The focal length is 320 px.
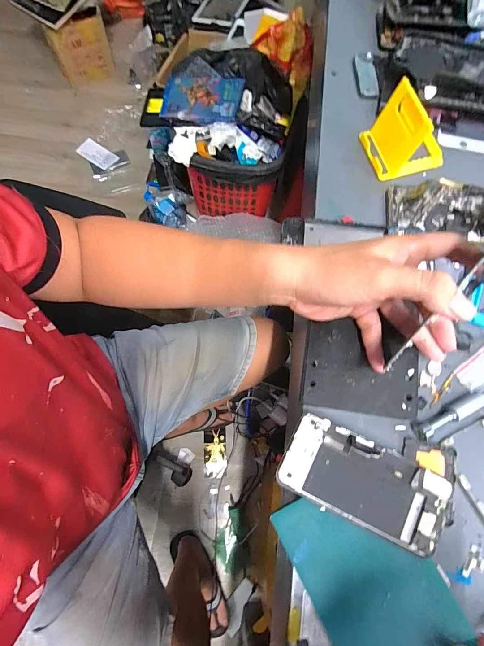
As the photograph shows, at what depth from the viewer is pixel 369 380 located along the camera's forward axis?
312 millimetres

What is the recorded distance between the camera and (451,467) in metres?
0.293

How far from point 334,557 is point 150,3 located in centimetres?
210.3

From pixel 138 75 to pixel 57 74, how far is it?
342mm

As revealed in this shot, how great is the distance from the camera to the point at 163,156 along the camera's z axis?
47.52 inches

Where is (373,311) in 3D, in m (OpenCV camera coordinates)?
(0.124, -0.006, 0.318)

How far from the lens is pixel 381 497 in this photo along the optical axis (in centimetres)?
26.6

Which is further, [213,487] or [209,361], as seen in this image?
[213,487]

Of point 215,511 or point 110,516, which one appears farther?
point 215,511

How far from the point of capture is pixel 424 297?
23.6 centimetres

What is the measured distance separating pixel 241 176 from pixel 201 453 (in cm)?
80.3

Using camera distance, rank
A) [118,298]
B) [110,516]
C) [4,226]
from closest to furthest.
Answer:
[4,226] < [118,298] < [110,516]

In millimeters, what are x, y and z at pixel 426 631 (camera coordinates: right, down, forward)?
(148, 249, 226)

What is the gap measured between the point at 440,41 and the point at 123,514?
0.798 m

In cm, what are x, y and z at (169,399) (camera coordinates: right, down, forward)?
(-13.3, 14.3, 55.8)

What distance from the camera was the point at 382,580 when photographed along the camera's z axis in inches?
9.43

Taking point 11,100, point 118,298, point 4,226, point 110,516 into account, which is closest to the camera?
point 4,226

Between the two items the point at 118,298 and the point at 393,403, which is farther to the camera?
the point at 118,298

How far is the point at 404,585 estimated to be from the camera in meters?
0.238

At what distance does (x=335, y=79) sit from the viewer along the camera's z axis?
48.6cm

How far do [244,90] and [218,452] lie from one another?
99.3 centimetres

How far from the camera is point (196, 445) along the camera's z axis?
3.167 ft

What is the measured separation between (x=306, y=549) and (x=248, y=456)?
74.9 centimetres
